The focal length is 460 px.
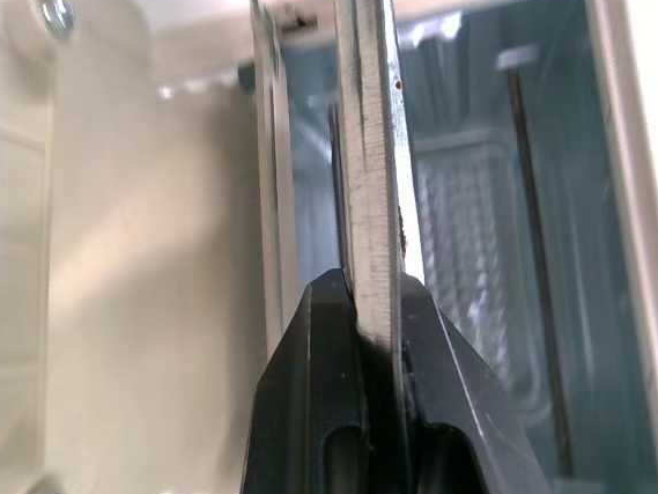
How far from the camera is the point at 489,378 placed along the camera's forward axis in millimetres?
62

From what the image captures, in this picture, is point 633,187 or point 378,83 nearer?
point 378,83

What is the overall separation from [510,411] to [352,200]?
3.5 cm

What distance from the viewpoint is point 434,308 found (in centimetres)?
6.9

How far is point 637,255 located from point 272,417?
0.17 m

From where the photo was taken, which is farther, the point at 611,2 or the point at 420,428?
the point at 611,2

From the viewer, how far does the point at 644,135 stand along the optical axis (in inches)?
6.97

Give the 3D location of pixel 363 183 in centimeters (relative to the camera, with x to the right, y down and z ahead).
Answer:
(0.5, -0.9, 6.5)

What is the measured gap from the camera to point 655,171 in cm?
17.5

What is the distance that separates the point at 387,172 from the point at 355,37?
2.1 centimetres

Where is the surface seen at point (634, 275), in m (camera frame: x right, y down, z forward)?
(0.119, 0.011, 0.180)

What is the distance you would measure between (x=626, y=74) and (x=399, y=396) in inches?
7.19

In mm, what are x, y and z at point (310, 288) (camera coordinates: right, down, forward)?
(-3, 7, 78)

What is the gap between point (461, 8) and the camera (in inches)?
8.78

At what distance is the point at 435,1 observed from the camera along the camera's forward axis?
0.730ft

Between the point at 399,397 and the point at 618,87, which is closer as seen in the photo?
the point at 399,397

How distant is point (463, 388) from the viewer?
0.06 metres

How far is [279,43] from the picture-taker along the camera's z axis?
22.0cm

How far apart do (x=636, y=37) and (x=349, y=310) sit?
7.19 inches

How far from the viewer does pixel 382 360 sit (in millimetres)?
64
